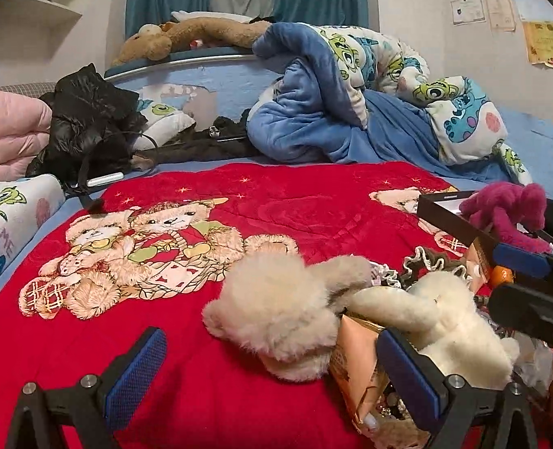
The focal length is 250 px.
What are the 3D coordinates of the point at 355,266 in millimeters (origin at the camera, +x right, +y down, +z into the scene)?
(51, 26, 153)

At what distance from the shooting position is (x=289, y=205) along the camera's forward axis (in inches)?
16.32

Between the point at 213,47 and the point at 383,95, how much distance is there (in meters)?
0.804

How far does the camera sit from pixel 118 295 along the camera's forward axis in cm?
19.1

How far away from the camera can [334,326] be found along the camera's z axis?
0.391ft

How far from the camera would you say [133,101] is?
36.18 inches

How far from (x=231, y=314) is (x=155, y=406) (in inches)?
3.09

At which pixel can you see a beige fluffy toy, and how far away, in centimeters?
(275, 305), 11.8 centimeters

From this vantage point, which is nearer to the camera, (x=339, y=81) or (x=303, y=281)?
(x=303, y=281)

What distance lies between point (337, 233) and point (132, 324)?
26.3cm

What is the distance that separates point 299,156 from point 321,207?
0.392 metres

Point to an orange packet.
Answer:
[357, 366]

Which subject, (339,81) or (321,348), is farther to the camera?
(339,81)

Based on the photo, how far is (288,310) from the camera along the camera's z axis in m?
0.117

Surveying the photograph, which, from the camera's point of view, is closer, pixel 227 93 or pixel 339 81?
pixel 339 81

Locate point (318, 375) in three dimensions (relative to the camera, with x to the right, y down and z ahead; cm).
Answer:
(2.5, 8.6, 12.4)

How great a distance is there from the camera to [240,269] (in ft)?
0.442

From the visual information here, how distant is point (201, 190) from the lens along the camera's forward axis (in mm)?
485

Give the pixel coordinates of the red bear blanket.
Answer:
[292,212]

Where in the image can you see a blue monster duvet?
(353, 110)

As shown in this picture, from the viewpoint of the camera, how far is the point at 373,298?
12.4 centimetres
